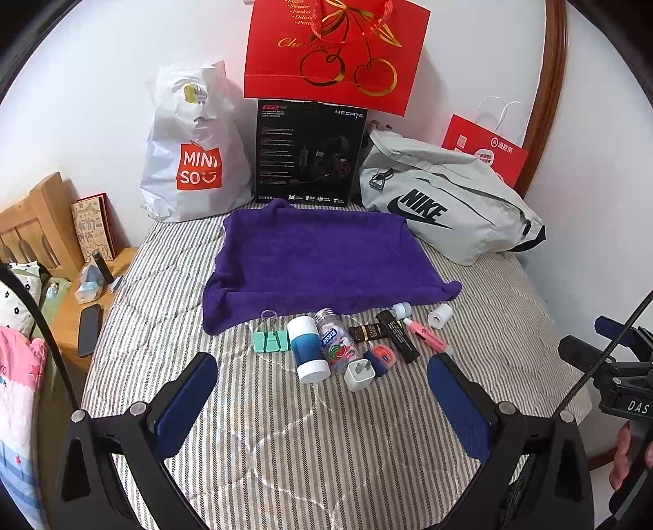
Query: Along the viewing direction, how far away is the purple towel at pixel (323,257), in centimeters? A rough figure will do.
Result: 42 cm
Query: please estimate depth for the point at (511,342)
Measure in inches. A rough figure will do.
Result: 14 in
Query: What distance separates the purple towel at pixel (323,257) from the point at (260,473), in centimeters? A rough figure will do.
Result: 33 cm
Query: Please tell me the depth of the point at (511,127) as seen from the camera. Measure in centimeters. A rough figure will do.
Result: 47 cm
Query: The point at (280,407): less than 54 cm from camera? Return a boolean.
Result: true
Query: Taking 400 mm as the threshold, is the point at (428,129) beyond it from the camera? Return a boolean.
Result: true
